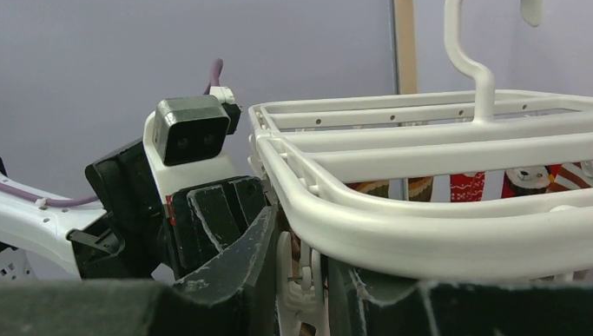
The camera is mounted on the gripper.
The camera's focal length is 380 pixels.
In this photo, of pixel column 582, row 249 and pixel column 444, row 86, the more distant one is pixel column 444, row 86.
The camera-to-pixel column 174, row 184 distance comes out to 25 centimeters.
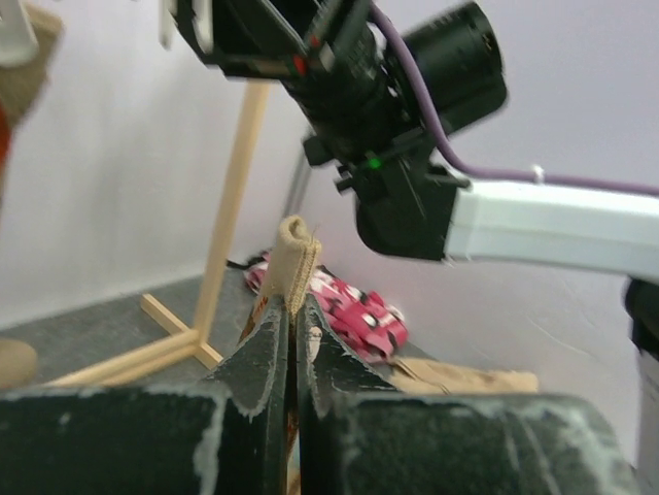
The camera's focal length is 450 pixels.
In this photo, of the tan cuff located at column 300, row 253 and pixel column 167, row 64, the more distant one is pixel column 167, row 64.
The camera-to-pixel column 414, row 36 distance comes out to 27 centimeters.
